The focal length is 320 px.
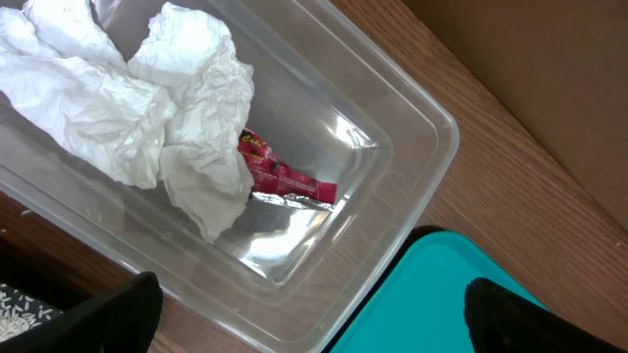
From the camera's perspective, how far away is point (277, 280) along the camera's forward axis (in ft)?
0.946

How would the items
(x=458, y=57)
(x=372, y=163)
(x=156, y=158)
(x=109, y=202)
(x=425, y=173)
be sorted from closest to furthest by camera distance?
(x=425, y=173)
(x=156, y=158)
(x=109, y=202)
(x=372, y=163)
(x=458, y=57)

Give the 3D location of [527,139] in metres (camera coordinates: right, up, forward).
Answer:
(0.235, 0.042, 0.349)

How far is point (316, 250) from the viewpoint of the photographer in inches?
11.65

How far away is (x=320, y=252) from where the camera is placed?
29.7 centimetres

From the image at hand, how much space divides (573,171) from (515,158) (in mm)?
68

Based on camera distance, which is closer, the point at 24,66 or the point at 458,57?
the point at 24,66

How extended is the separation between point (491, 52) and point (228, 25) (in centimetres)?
24.2

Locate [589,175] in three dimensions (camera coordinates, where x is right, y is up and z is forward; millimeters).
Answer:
(294, 3, 337)

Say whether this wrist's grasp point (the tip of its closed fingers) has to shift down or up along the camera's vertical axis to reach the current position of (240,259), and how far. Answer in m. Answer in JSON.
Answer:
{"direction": "down", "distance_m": 0.038}

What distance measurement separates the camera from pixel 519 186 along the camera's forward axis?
34.8 centimetres

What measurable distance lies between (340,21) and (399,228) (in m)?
0.134

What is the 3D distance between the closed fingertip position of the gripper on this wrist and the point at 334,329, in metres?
0.112

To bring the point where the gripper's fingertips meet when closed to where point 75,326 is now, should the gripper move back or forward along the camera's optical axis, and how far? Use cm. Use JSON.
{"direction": "back", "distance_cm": 3.3}

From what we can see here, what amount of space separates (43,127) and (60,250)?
98 mm

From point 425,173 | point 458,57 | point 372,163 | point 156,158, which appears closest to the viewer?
point 425,173

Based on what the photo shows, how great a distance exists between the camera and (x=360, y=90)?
25.4cm

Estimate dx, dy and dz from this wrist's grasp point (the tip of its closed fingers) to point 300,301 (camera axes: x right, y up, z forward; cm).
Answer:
(-1.2, -8.1, 19.9)

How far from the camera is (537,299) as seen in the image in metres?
0.336

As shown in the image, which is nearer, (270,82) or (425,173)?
(425,173)

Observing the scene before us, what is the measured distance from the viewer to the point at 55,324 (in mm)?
62

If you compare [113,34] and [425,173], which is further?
[113,34]

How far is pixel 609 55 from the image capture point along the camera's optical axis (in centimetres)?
22.6

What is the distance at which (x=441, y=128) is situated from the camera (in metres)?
0.212

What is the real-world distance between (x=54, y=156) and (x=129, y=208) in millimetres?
66

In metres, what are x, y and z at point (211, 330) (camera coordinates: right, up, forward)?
(-0.090, -0.134, 0.277)
